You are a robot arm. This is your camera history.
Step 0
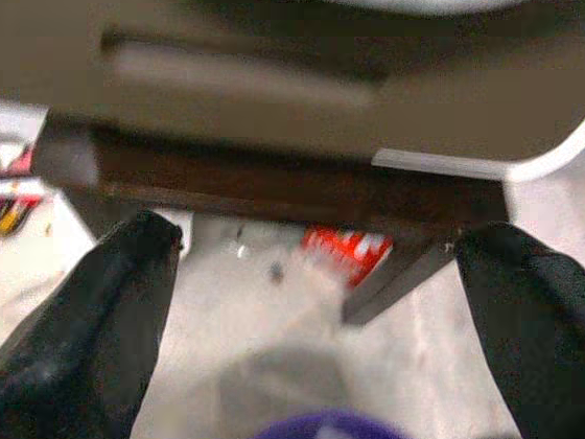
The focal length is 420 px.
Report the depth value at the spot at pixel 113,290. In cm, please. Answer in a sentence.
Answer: I'd estimate 7 cm.
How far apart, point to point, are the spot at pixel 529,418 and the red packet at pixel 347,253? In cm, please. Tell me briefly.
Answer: Approximately 60 cm.
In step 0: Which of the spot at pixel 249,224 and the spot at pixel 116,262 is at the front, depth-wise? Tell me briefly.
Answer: Should be the spot at pixel 116,262.
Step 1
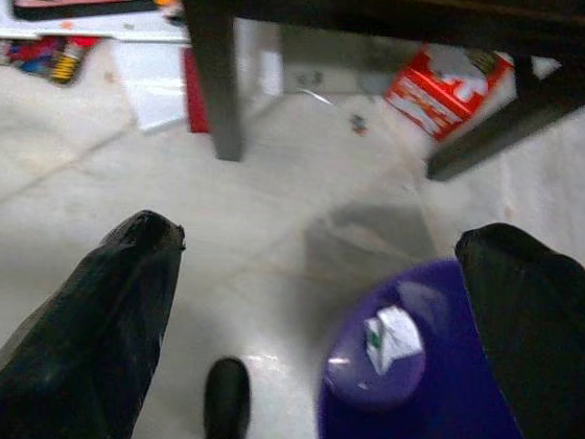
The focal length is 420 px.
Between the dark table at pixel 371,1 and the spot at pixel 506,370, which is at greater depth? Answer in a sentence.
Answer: That's the dark table at pixel 371,1.
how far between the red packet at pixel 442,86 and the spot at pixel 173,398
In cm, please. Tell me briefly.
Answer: Around 60 cm.
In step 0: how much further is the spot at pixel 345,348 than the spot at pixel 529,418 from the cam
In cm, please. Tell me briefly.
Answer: Roughly 63 cm farther from the camera.
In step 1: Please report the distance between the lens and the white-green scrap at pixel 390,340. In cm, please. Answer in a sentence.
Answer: The camera is 62 cm from the white-green scrap at pixel 390,340.
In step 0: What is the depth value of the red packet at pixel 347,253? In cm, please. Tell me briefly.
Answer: Around 67 cm.
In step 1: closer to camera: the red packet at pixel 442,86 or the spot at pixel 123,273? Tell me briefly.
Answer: The spot at pixel 123,273, by the look of it.
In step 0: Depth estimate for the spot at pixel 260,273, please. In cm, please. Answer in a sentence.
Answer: It's 74 cm away.
